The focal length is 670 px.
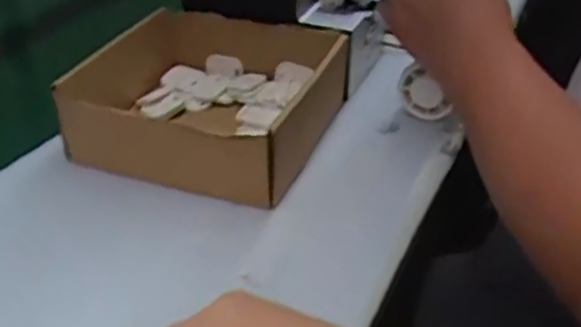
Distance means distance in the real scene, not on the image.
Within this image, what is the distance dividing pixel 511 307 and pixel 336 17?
31.7 centimetres

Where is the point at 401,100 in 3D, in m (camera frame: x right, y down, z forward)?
(0.106, -0.061, 0.641)

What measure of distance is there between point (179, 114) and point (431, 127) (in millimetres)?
238

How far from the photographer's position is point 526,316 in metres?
0.57

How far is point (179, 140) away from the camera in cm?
51.1

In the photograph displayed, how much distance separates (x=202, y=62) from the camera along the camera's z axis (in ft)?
2.29

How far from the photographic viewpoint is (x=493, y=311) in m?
0.57

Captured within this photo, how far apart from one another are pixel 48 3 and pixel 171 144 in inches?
25.36

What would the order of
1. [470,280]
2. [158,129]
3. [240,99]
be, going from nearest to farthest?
[158,129]
[470,280]
[240,99]

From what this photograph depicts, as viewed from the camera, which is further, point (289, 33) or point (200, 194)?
point (289, 33)

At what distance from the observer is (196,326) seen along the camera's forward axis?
0.24m

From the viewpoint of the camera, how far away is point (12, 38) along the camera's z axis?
1.08 m

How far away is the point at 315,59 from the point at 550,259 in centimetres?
32.7

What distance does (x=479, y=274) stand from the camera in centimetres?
58.3

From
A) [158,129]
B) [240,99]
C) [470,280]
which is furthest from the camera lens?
[240,99]

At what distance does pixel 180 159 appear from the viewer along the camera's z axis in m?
0.52

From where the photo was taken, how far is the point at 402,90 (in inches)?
25.27

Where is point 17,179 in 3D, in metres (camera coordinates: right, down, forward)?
(-0.215, 0.012, 0.530)

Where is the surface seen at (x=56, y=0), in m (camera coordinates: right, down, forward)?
(-0.360, -0.252, 1.039)

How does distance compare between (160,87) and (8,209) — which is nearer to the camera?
(8,209)

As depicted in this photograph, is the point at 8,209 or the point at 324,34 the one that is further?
the point at 324,34

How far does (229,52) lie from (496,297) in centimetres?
34.6
